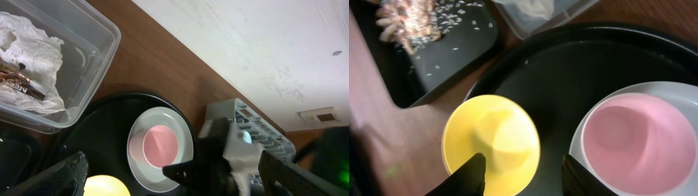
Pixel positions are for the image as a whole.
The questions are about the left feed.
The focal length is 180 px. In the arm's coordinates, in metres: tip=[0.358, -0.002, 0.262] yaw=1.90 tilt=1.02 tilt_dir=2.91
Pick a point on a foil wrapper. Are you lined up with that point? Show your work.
Foil wrapper: at (13, 81)
Where the gripper would land if it went straight down: (65, 161)
Error right in the image ≈ -0.091 m
Error up in the image ≈ 0.105 m
Image right, in the arm's axes = (cos(yaw), sin(yaw)) = (cos(1.90), sin(1.90)) = (-0.323, 0.946)
Image up, in the arm's axes = (-sin(yaw), cos(yaw)) = (-0.946, -0.323)
Move = error right × image right + error up × image up = -0.091 × (-0.323, 0.946) + 0.105 × (-0.946, -0.323) = (-0.070, -0.120) m
New position = tip + move = (0.358, -0.002) + (-0.070, -0.120) = (0.288, -0.122) m
Distance to move = √((-0.070)² + (-0.120)²) = 0.139 m
Lined up (within 0.02 m)? 0.139 ≥ 0.02, so no
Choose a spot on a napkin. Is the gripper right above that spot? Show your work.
Napkin: at (27, 49)
Where the gripper would land if it went straight down: (65, 161)
Error right in the image ≈ -0.087 m
Error up in the image ≈ 0.152 m
Image right, in the arm's axes = (cos(yaw), sin(yaw)) = (cos(1.90), sin(1.90)) = (-0.323, 0.946)
Image up, in the arm's axes = (-sin(yaw), cos(yaw)) = (-0.946, -0.323)
Move = error right × image right + error up × image up = -0.087 × (-0.323, 0.946) + 0.152 × (-0.946, -0.323) = (-0.116, -0.131) m
New position = tip + move = (0.358, -0.002) + (-0.116, -0.131) = (0.242, -0.133) m
Distance to move = √((-0.116)² + (-0.131)²) = 0.175 m
Lined up (within 0.02 m)? 0.175 ≥ 0.02, so no
